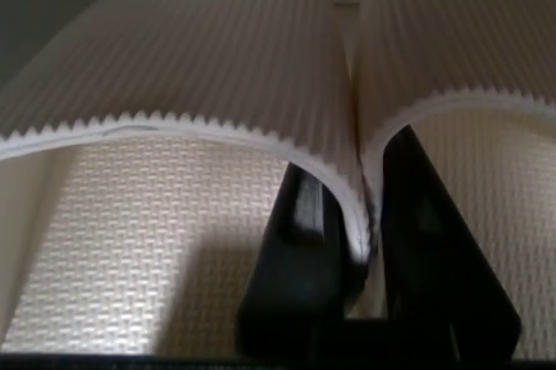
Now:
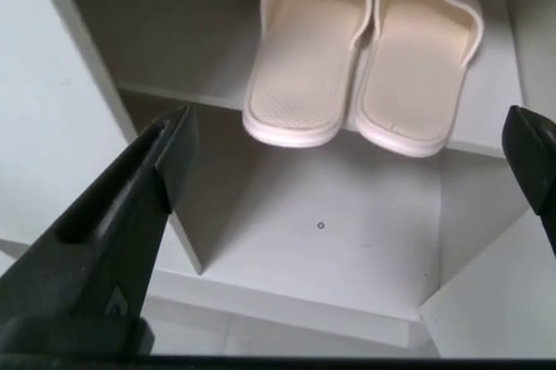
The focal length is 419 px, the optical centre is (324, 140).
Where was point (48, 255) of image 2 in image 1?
on the gripper
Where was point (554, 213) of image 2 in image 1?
on the gripper
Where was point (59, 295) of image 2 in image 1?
on the gripper
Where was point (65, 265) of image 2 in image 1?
on the gripper
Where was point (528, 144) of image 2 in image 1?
on the gripper
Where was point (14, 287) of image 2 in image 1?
on the gripper
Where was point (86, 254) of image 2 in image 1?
on the gripper
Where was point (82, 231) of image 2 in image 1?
on the gripper
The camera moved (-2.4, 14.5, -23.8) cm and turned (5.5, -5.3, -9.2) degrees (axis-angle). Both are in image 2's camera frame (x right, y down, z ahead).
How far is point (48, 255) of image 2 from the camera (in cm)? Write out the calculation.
Same point in image 1: it moves with the camera, so can't triangulate
Depth ≈ 7.1 cm
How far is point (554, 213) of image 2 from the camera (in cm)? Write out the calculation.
Same point in image 1: it moves with the camera, so can't triangulate
Depth ≈ 10.1 cm
